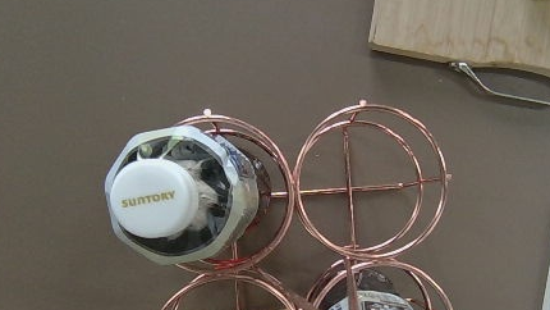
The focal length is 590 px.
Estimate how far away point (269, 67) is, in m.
0.432
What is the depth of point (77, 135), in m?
0.423
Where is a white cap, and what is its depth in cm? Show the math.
Location: (154, 192)
Edge pixels: (110, 198), (197, 198)
Size in pixels = 197 - 110 = 87 px
Actual size ~ 3.3 cm
Distance from the camera = focal length * actual size / size in pixels = 590 * 3.3 / 87 = 22.4 cm
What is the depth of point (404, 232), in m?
0.447
